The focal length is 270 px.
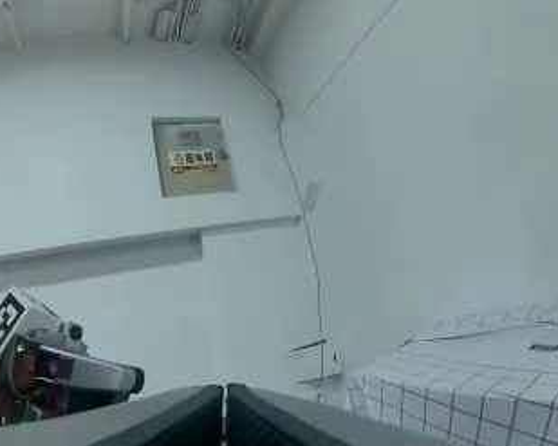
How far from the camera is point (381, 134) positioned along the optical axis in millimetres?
1362

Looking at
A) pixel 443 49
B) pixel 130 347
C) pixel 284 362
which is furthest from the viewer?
pixel 284 362

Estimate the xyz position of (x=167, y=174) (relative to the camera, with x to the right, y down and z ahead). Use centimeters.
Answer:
(-66.2, -30.6, 154.7)

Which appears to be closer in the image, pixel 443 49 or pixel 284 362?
pixel 443 49

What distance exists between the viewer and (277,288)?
164.6cm

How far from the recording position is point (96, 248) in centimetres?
132.0

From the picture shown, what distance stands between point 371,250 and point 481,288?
1.944ft

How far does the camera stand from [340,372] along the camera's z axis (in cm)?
156.2

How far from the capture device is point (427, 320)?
1.189 m

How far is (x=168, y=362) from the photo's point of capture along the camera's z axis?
4.255 feet

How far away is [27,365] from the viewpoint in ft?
0.552

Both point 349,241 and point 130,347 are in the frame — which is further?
point 349,241

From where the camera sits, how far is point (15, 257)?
1028 millimetres

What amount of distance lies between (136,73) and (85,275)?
1.420m

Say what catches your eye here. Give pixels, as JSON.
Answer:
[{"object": "tablecloth", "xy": [501, 401]}]

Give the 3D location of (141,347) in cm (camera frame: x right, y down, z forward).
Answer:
(-73.4, 67.3, 125.9)

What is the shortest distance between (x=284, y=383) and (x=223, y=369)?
15.59 inches

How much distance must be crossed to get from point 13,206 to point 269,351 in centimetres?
167.2
